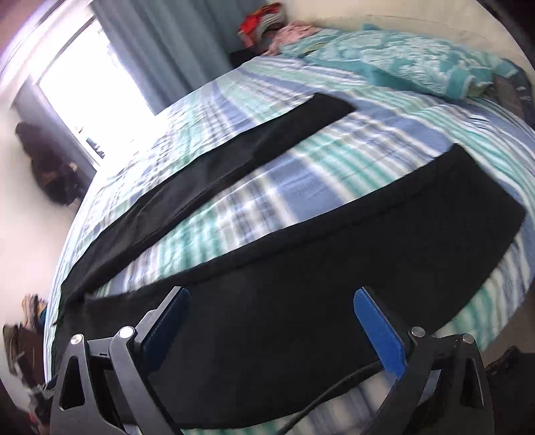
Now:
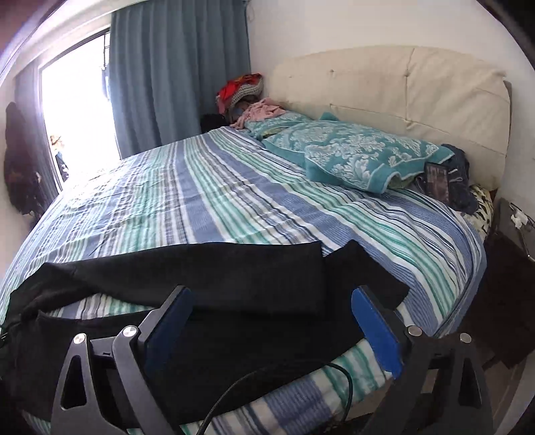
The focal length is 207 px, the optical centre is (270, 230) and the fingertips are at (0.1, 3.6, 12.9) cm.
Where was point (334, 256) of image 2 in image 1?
[440, 164]
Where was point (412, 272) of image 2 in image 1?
[518, 193]
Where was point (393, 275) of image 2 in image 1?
[506, 191]
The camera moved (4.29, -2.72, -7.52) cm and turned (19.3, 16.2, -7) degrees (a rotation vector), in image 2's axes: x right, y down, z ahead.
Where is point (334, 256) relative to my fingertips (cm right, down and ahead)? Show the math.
Same point in image 1: (440, 164)
Lens distortion: too large to triangulate
Depth by eye ≈ 29.5 cm
Right of the camera ≈ 9.5 cm
Down from the camera ≈ 3.9 cm
From the fingertips = (right, down, depth) - fingertips = (9.5, 3.9, 29.5) - (0.1, 3.6, 12.9) = (9.4, 0.3, 16.6) cm
Between the fingers? no
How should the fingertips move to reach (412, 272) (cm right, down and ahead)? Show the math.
Same point in image 1: (518, 193)
Lens distortion: too large to triangulate
Depth by eye ≈ 25.3 cm
Right of the camera ≈ 21.3 cm
Down from the camera ≈ 6.4 cm
From the fingertips = (right, down, depth) - fingertips = (21.3, 6.4, 25.3) - (0.1, 3.6, 12.9) = (21.2, 2.8, 12.4) cm
Between the fingers? no
